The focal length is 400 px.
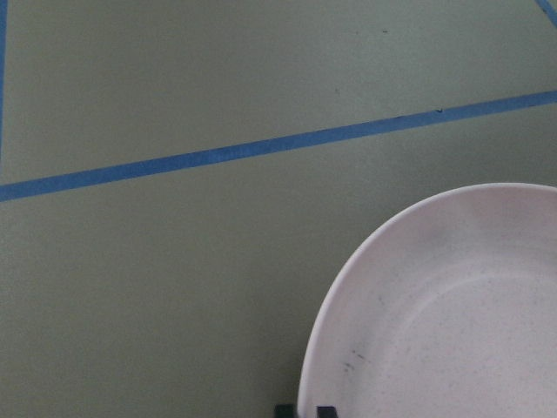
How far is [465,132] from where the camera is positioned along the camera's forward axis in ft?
0.875

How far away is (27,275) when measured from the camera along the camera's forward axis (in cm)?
20.4

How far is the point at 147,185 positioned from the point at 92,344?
3.46 inches

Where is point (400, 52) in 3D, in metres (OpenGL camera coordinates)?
(0.089, 0.116, -0.296)

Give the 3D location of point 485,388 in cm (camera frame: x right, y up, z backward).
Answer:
(10.0, -8.6, -19.4)

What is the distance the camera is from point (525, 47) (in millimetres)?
310

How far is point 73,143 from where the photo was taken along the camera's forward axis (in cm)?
23.9

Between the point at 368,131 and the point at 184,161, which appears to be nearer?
the point at 184,161

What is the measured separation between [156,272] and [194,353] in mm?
46

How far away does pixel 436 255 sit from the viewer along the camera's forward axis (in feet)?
0.666

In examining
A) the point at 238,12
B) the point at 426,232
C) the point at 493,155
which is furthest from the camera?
the point at 238,12

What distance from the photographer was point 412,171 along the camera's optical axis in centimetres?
25.0

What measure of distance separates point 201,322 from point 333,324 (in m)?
0.067

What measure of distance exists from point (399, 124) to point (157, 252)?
0.172m

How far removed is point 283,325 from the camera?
20.3cm

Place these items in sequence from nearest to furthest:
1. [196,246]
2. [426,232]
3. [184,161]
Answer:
[426,232] < [196,246] < [184,161]

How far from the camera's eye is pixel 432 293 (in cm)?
20.4

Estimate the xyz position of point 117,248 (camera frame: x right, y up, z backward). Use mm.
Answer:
(-85, -20, -214)

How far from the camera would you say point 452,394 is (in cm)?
19.2

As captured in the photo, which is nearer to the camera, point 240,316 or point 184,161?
point 240,316

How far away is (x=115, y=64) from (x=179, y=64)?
0.138 ft

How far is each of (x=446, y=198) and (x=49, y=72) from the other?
0.830ft

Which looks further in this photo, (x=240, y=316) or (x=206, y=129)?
(x=206, y=129)
